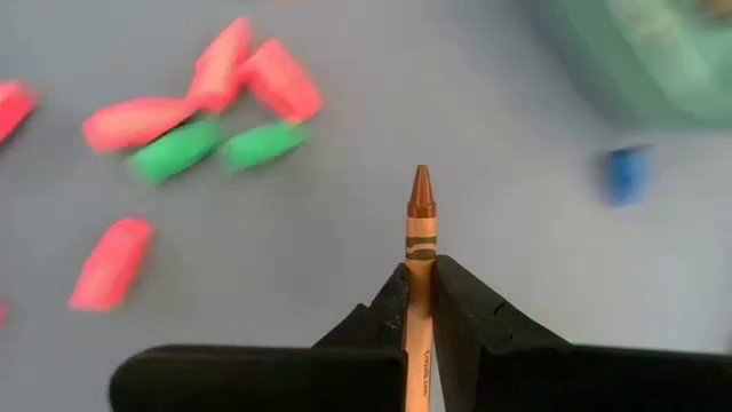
Query: Check whether the spot at (421,294) lies at a greater depth than the spot at (38,329). True or false?
Result: false
Query: quick check: the spot at (167,280) or the spot at (644,116) closer to cam?
Result: spot at (167,280)
Query: What's the distance to the spot at (675,144) from the camera position (mm)? Just the number.
Result: 169
Query: Depth of the spot at (188,78) from the viewer (mm)? Just the number.
Result: 115
Query: How far does the spot at (251,17) lie from the point of view of this shot (mm)? Just the number.
Result: 117
